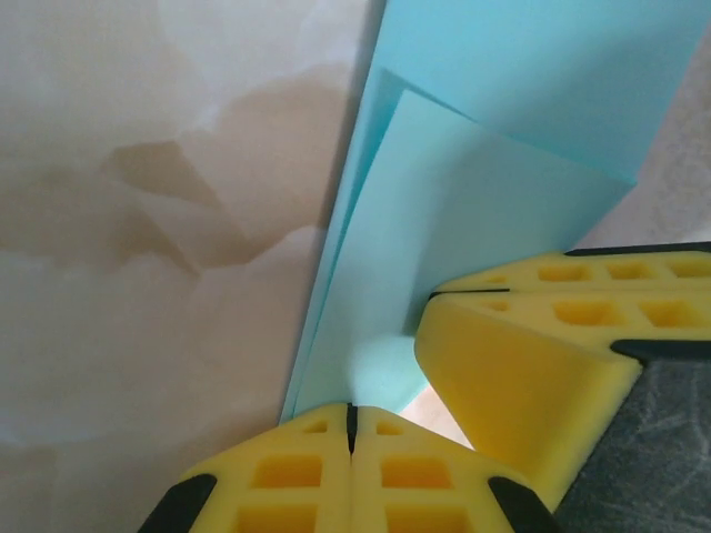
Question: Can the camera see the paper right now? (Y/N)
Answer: Y

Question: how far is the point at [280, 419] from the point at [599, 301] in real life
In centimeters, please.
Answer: 6.3 cm

